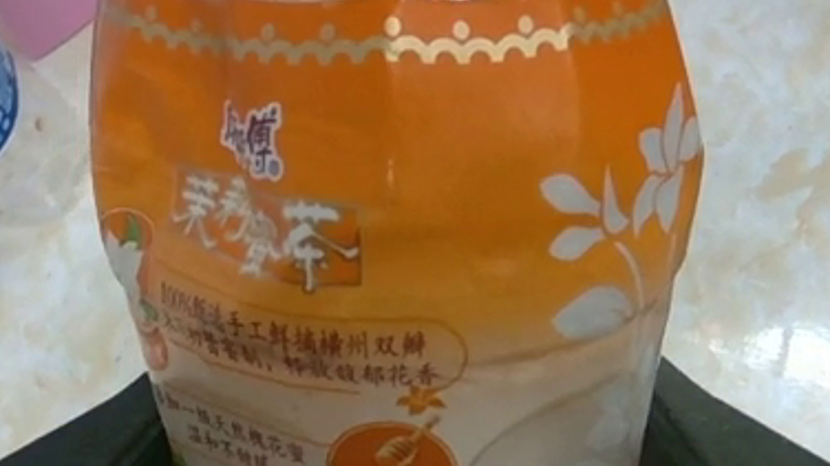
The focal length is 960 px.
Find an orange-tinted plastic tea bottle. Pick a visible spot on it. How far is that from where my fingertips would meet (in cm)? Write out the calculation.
Where the fingertips would meet: pixel (412, 336), depth ≈ 14.9 cm
Orange-tinted plastic tea bottle: pixel (400, 146), depth ≈ 7.4 cm
Ahead = object depth − fingertip depth = 7.4 − 14.9 = -7.5 cm
Right of the fingertips ≈ -0.1 cm
Down from the fingertips ≈ -2.4 cm
Straight-line distance = √(ahead² + right² + down²) = √((-7.5)² + (-0.1)² + (-2.4)²) = 7.9 cm
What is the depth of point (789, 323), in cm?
37.1
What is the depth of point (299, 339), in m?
0.081
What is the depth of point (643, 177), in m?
0.082
